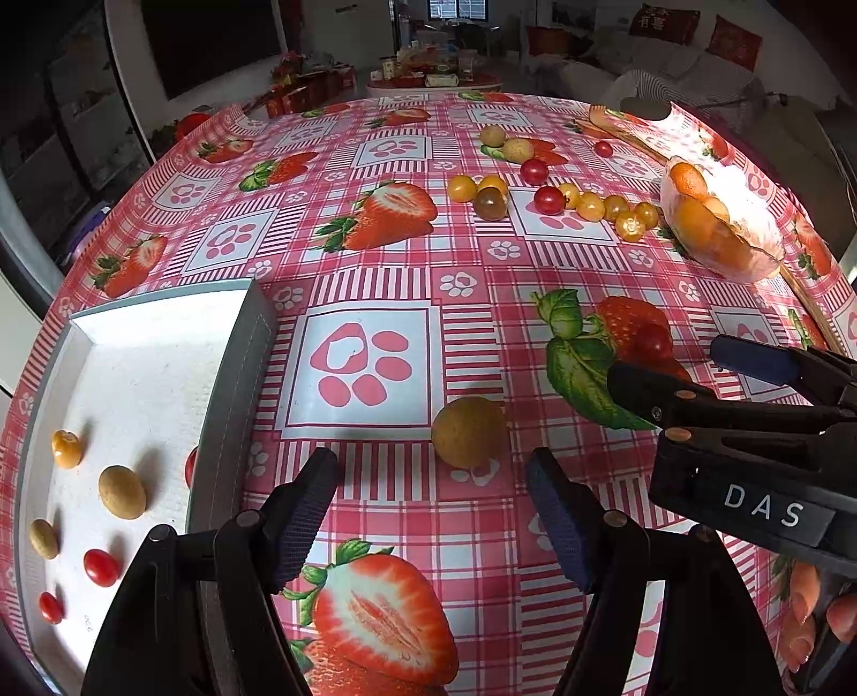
Q1. Would an on-camera flash light the yellow tomato seen at <462, 187> more strongly than the yellow fruit seen at <468, 431>?
A1. No

Q2. Suppose someone insists the yellow fruit seen at <468, 431> is not farther from the camera than the yellow tomato seen at <462, 187>. Are they right or wrong?
A2. Right

